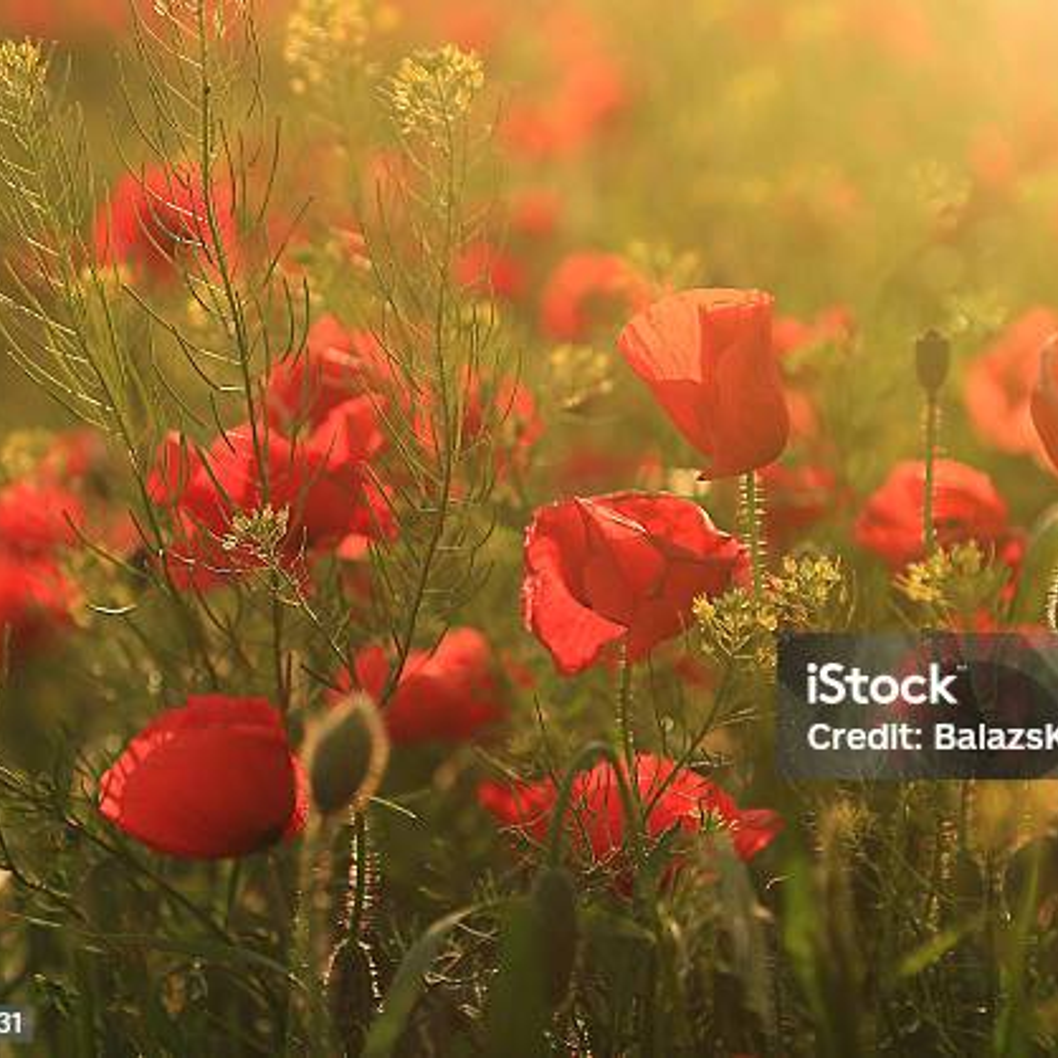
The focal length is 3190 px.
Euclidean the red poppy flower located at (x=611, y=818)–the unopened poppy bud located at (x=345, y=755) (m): 0.099
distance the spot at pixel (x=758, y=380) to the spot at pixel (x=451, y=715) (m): 0.129
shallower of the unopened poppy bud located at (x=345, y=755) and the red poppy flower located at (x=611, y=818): unopened poppy bud
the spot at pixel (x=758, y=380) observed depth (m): 0.621
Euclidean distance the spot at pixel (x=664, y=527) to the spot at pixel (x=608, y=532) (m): 0.018
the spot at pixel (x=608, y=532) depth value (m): 0.601
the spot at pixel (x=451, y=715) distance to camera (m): 0.707
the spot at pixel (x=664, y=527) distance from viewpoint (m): 0.615
